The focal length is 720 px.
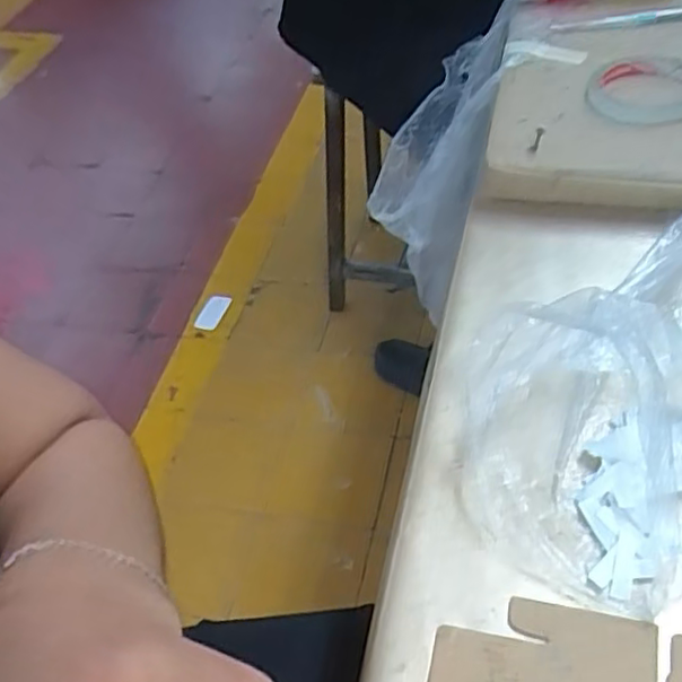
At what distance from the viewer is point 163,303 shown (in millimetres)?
1676

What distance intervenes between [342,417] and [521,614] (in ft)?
3.40

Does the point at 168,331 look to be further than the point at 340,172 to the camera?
Yes

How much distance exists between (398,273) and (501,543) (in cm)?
113.1

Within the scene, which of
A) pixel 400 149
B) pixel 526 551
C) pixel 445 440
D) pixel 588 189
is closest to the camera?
pixel 526 551

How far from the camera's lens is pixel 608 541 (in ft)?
1.23

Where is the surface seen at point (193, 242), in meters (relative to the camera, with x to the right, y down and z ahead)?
(-0.351, -0.233, 1.800)

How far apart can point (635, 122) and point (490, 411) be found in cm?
31.9

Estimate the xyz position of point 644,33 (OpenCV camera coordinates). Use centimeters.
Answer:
(28.8, -29.0, 70.2)

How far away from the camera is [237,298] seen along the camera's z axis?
1.65m

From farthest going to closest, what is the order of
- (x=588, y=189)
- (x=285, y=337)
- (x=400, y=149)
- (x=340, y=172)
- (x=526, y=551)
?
(x=285, y=337) → (x=340, y=172) → (x=400, y=149) → (x=588, y=189) → (x=526, y=551)

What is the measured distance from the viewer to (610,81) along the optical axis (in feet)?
2.08

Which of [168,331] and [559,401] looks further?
[168,331]

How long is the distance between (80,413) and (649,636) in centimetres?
29.4

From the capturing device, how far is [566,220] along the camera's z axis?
58.3 centimetres

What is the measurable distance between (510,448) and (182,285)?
1.38 m

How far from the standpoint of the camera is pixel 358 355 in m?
1.49

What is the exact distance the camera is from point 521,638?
13.78 inches

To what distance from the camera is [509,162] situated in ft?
1.94

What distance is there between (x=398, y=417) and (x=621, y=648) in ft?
3.26

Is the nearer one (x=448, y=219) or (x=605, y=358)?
(x=605, y=358)

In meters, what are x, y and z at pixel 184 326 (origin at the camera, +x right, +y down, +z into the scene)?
(-0.334, -0.027, 1.593)

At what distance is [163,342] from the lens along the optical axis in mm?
1558
